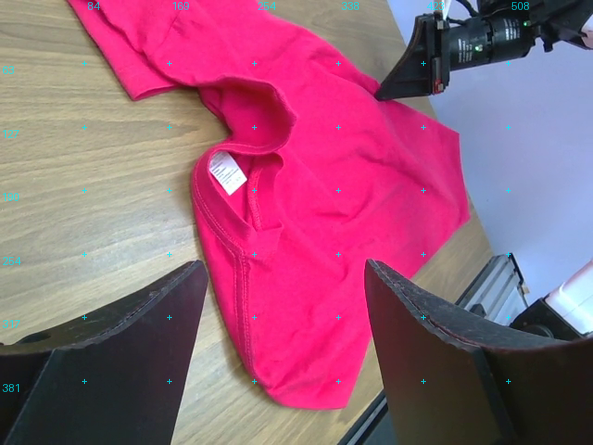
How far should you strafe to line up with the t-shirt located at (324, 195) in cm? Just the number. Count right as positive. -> 3.4
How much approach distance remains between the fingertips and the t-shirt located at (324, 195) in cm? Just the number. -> 19.1
